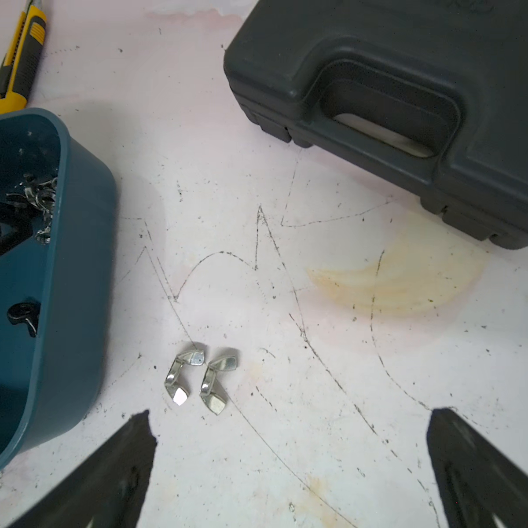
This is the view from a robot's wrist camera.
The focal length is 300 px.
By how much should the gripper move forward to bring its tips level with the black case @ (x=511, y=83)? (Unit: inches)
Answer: Something like 4.6 inches.
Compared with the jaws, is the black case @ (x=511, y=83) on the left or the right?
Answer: It's right for the black case @ (x=511, y=83).
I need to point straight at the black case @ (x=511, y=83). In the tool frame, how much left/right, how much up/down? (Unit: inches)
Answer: Shift 4.6 inches to the right and 3.7 inches up.
